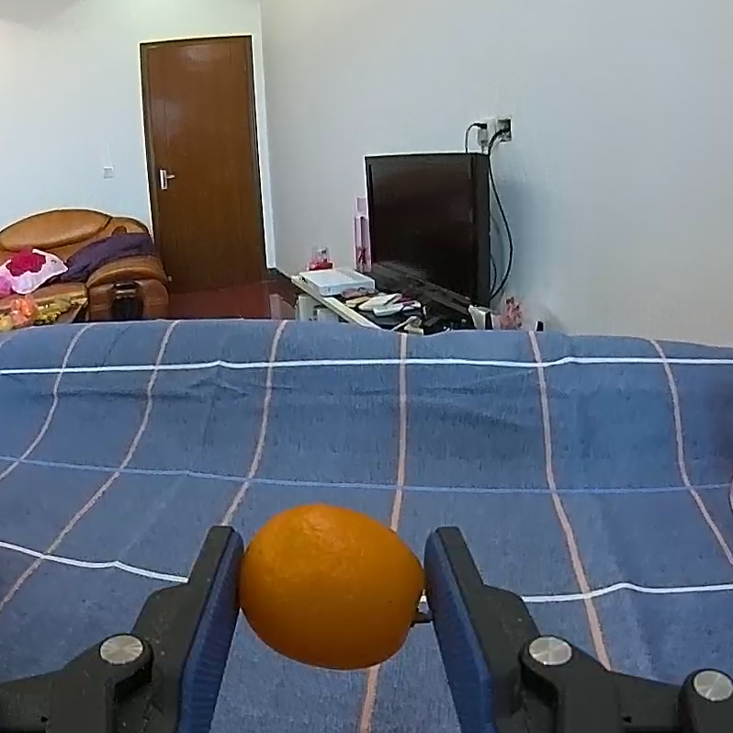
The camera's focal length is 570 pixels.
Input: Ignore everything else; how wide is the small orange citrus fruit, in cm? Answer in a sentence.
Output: A grasp on the small orange citrus fruit requires a jaw opening of about 3.6 cm.
